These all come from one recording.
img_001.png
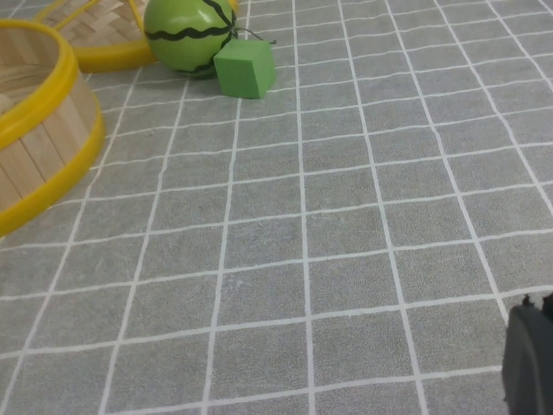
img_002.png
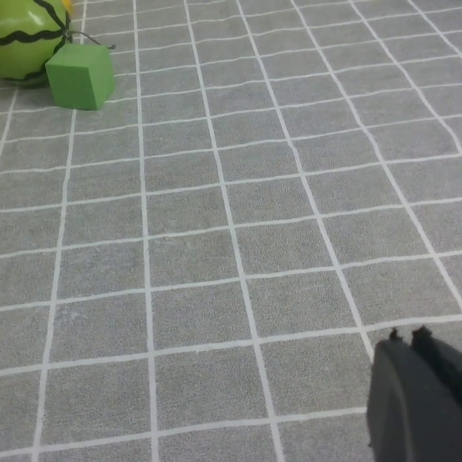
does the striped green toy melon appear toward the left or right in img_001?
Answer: Left
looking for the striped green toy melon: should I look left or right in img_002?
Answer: Left
